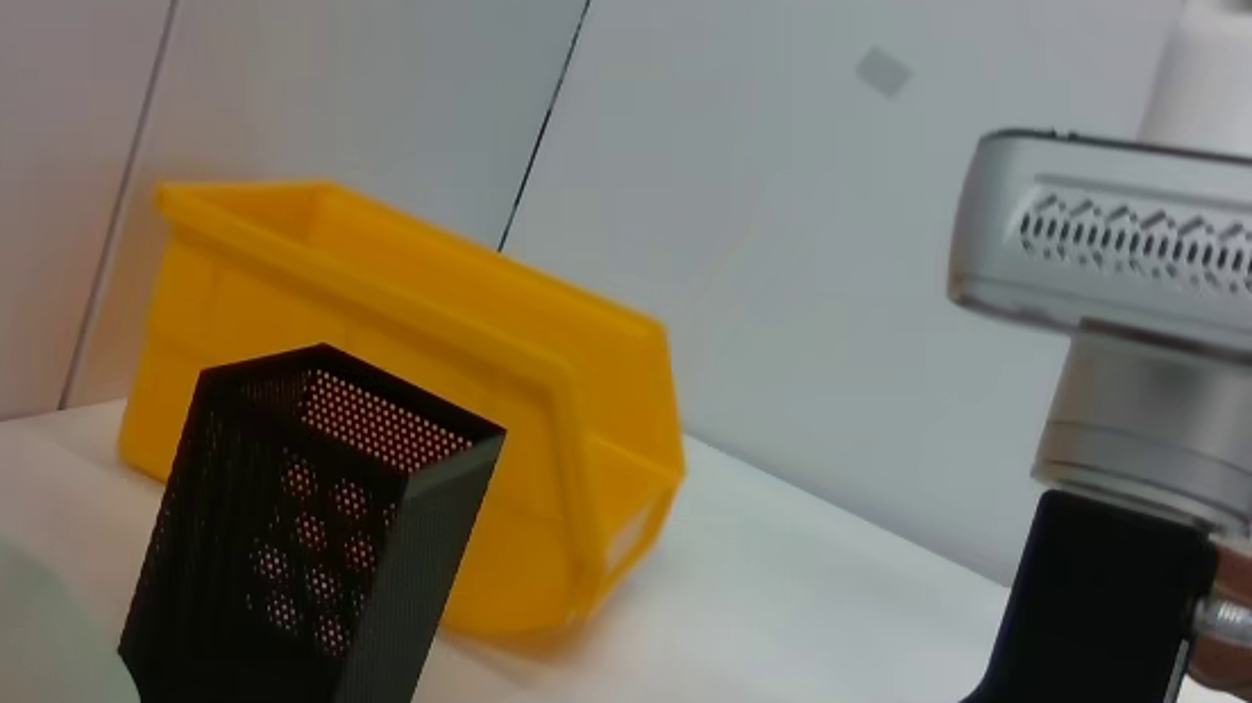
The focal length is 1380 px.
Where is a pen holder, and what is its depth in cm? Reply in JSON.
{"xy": [300, 572], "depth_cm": 38.4}
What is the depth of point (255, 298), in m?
0.53
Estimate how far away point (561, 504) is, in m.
0.49
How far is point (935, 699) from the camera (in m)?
0.63
